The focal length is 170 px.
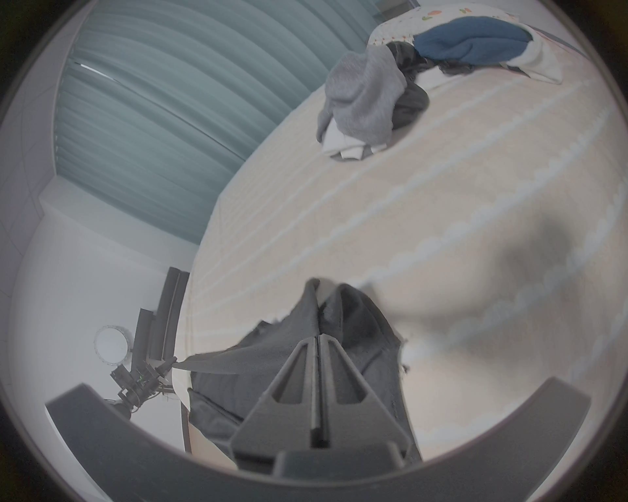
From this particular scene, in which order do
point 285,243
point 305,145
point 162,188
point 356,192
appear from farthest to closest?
1. point 162,188
2. point 305,145
3. point 285,243
4. point 356,192

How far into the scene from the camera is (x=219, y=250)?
0.59m

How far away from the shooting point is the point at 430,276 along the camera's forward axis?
12.6cm

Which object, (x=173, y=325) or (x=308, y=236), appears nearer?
(x=308, y=236)

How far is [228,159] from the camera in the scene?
1.29 meters

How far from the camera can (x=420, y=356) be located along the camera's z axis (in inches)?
4.22

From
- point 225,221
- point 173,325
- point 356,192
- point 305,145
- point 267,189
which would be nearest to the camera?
point 356,192

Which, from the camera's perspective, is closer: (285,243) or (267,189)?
(285,243)

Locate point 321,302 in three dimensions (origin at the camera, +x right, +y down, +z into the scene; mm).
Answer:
(9, 59, 191)

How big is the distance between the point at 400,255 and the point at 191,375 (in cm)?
66.5

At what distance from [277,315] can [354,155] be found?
0.27 meters

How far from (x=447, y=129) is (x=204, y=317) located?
2.325ft

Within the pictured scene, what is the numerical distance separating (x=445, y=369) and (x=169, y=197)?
7.676 ft

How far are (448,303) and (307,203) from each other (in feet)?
0.83

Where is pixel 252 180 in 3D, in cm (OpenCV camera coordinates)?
(-25.0, -29.3, 65.0)

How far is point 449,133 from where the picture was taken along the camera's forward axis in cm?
14.9

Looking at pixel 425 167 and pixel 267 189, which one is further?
pixel 267 189

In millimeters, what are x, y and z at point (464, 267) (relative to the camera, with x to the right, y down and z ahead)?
(122, 13, 109)

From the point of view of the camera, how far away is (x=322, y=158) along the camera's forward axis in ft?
1.05

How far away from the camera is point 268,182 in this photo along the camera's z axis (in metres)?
0.49

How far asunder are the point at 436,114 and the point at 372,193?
167 millimetres

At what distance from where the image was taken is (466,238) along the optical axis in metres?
0.11

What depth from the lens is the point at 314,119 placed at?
0.48m
